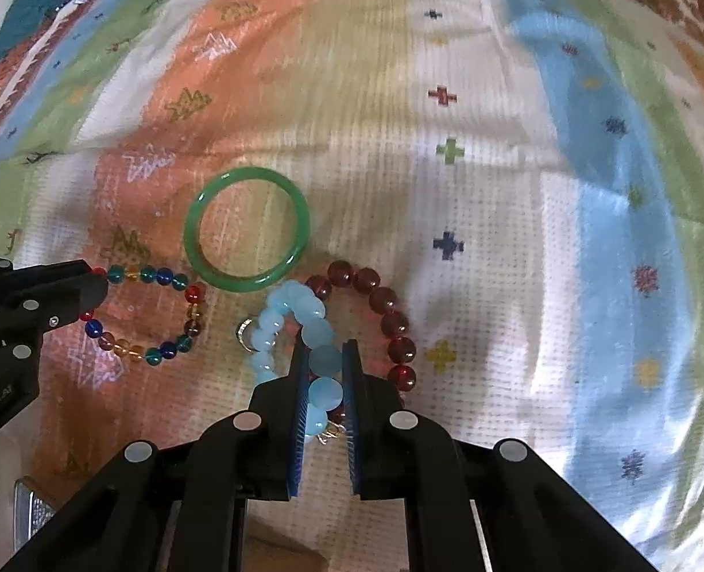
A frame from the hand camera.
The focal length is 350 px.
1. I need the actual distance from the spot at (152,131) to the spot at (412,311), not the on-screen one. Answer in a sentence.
The distance of the spot at (152,131) from the spot at (412,311) is about 222 millimetres.
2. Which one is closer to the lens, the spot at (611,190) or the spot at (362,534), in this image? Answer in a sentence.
In the comparison between the spot at (611,190) and the spot at (362,534), the closer to the camera is the spot at (362,534).
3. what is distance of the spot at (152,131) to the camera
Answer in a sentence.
The camera is separated from the spot at (152,131) by 214 millimetres.
